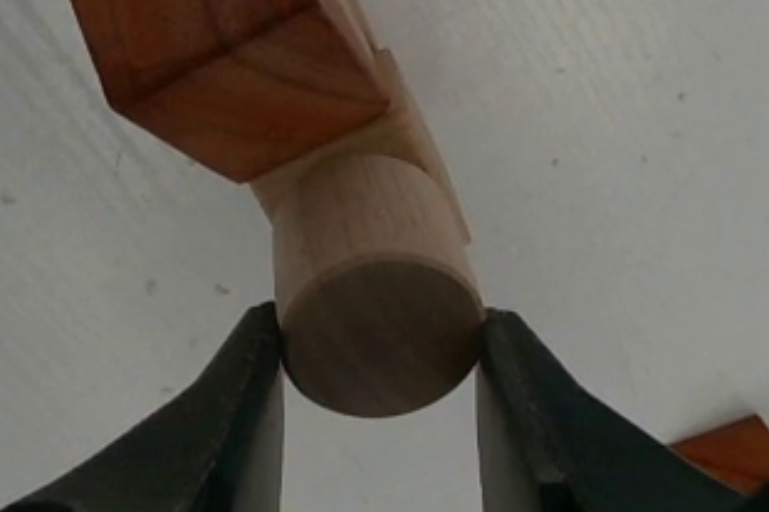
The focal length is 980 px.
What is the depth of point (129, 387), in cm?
22.7
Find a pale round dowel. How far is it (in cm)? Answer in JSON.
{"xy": [374, 290], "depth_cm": 13.1}
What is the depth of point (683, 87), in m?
0.21
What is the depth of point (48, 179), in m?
0.20
